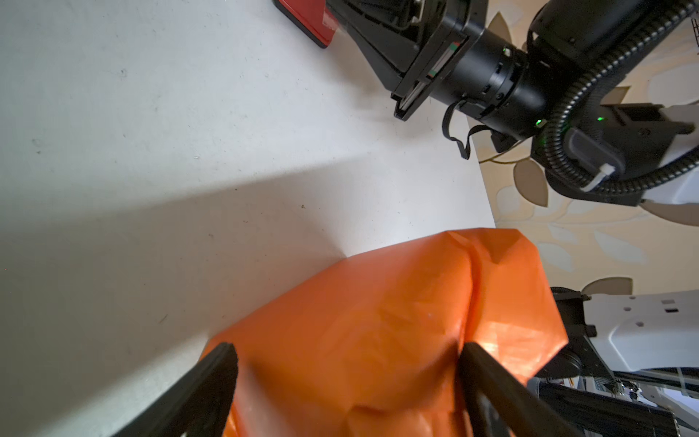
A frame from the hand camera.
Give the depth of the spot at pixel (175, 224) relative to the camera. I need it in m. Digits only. 0.143
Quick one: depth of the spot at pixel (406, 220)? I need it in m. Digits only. 0.311
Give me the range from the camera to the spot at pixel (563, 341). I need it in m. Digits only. 0.099
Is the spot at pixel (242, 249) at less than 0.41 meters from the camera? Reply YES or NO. YES.
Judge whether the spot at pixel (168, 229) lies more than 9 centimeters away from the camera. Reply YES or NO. YES.
